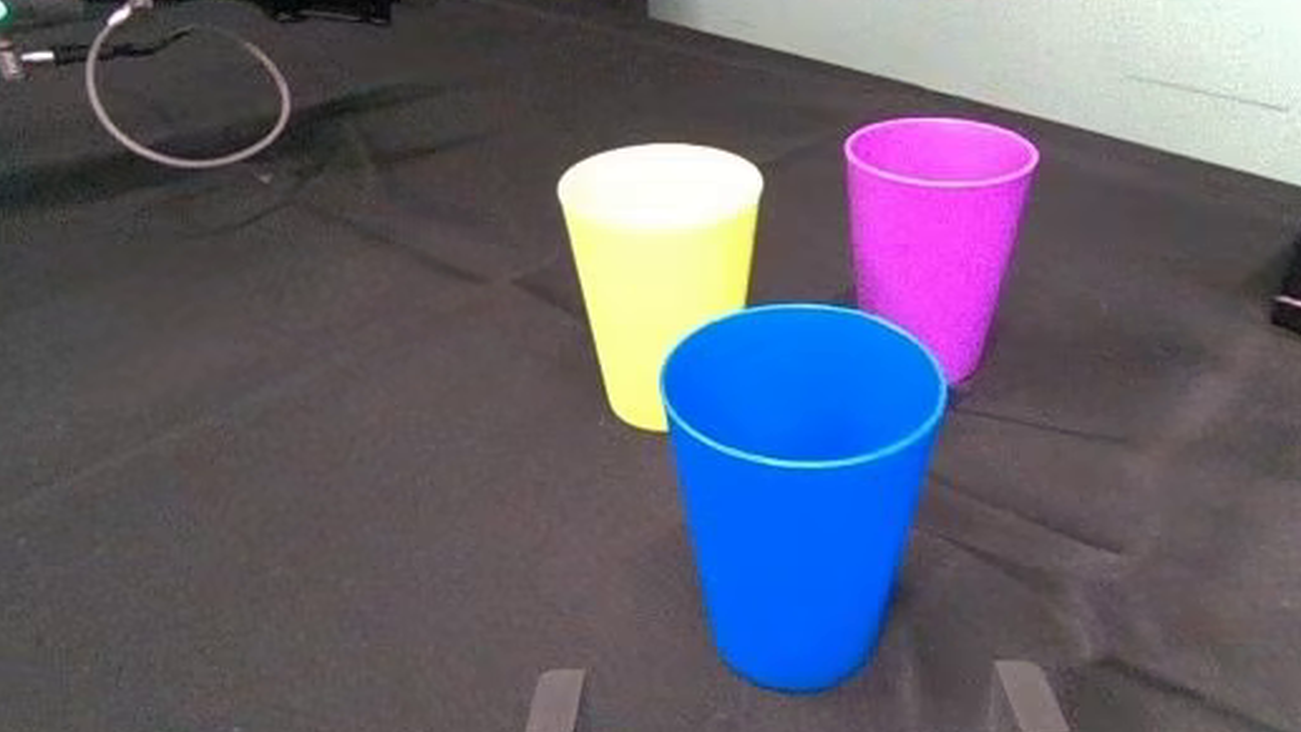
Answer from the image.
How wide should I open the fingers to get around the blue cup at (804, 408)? 5.2 cm
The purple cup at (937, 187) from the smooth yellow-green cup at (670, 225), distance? 8.6 cm
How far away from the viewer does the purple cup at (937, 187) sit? 30.6 cm
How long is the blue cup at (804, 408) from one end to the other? 9.6 cm
